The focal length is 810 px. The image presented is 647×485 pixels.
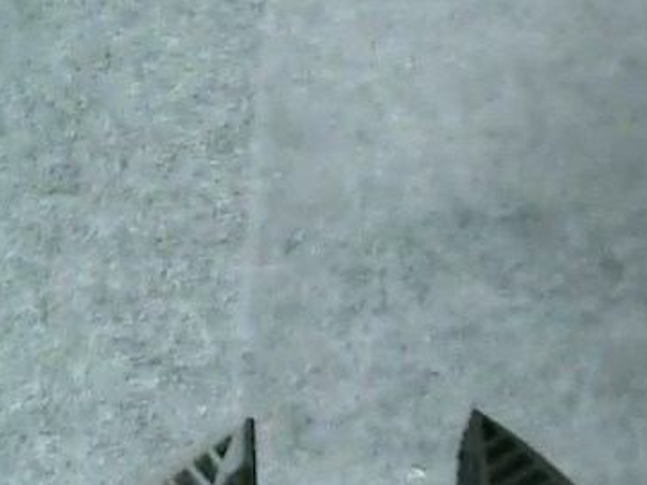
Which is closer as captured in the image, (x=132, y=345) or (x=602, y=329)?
(x=602, y=329)

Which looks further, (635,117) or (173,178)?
(173,178)

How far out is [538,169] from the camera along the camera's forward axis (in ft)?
0.880

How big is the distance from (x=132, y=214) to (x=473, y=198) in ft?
0.393

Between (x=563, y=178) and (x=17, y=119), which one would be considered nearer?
(x=563, y=178)

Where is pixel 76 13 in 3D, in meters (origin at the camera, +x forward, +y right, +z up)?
(0.305, -0.090, 0.083)

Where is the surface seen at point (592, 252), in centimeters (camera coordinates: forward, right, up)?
(26.2, 8.6, -0.3)

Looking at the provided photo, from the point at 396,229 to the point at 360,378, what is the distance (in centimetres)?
5.2

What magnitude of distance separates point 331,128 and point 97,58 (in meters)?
0.091

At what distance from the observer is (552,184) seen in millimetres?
267

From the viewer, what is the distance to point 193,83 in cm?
29.4

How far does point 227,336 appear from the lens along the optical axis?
27.9 centimetres

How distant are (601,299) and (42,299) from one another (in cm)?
19.3

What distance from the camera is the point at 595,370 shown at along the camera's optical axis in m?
0.257

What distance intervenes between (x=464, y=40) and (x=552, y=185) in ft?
0.187

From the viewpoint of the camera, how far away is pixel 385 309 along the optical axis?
0.271 metres

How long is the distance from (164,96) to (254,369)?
103mm

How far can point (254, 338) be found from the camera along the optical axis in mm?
277

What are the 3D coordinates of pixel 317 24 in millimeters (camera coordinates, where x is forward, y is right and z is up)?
(288, -2, 75)

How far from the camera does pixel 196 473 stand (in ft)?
0.368

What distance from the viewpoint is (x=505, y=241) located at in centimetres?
26.7
